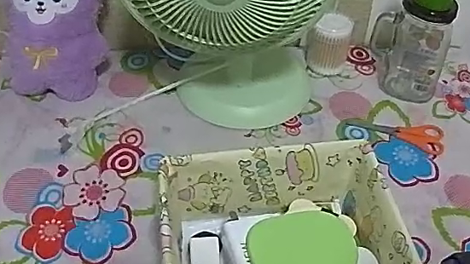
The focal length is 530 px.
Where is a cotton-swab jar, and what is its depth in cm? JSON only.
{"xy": [330, 44], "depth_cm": 68.1}
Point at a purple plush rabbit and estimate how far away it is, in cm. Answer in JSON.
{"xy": [53, 14], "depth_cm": 60.8}
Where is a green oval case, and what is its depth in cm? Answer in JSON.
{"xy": [298, 253], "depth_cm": 41.2}
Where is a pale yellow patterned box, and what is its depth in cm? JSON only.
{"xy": [385, 227], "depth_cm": 42.0}
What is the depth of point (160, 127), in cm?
63.4
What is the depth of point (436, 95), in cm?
68.1
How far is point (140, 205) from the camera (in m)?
0.54
